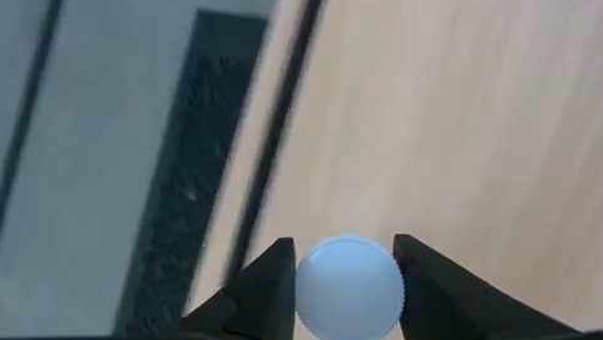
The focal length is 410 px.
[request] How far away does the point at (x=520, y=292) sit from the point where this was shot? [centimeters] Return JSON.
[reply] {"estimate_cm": 15.9}
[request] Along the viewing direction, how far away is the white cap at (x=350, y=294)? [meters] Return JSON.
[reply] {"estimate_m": 0.090}
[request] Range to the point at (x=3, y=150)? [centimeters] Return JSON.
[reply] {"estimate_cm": 144.7}
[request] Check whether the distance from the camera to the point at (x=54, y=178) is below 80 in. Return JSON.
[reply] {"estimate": true}
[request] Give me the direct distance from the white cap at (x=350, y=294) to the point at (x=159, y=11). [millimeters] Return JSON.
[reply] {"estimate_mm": 1364}
